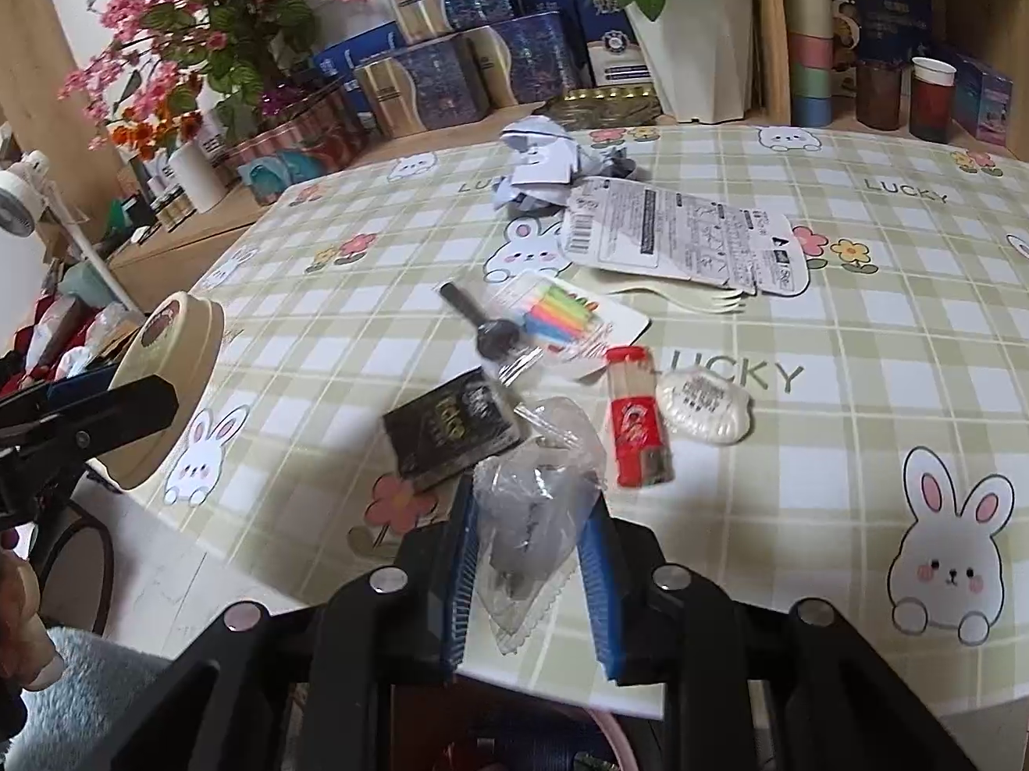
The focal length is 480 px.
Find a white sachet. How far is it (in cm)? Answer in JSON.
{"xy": [706, 406], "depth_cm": 21.7}
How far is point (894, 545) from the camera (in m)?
0.155
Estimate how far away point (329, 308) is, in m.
0.390
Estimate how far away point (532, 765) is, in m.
0.368
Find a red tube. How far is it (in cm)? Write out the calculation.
Pixel: (635, 430)
Endpoints: (609, 420), (660, 413)
Apparent size = sqrt((660 - 609)^2 + (420 - 413)^2) = 51 px
True size: about 2.6 cm
Depth = focal length * true size / apparent size = 480 * 2.6 / 51 = 24.5 cm
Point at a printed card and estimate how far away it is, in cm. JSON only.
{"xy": [682, 237], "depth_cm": 30.2}
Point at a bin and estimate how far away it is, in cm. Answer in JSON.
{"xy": [623, 753], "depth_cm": 24.0}
